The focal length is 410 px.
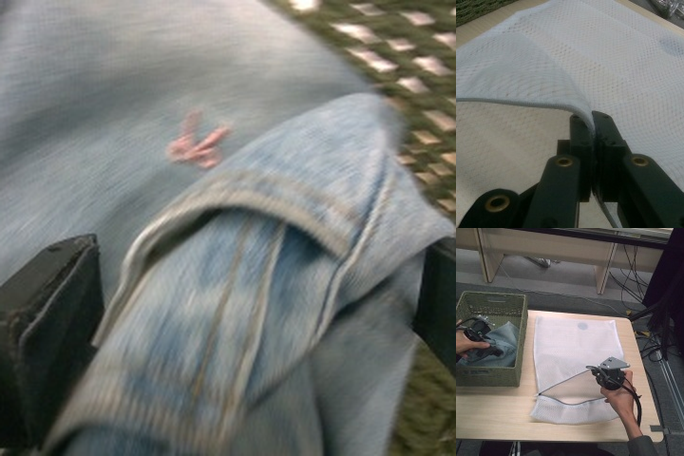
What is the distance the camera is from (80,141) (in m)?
0.18

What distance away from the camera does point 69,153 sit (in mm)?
179

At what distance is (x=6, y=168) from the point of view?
0.572 ft

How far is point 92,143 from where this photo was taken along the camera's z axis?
7.08 inches

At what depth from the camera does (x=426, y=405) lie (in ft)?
0.58

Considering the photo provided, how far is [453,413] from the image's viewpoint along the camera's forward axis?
6.96 inches

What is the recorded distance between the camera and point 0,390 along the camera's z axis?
0.210ft
